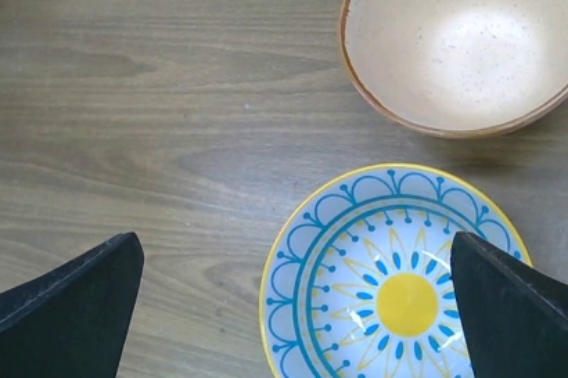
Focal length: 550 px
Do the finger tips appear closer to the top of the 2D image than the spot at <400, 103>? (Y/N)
N
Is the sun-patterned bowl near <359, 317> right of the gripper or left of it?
right
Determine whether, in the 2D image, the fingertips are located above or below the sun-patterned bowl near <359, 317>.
above
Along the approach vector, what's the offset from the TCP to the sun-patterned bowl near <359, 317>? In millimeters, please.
42
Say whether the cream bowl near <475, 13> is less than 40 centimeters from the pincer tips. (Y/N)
Y
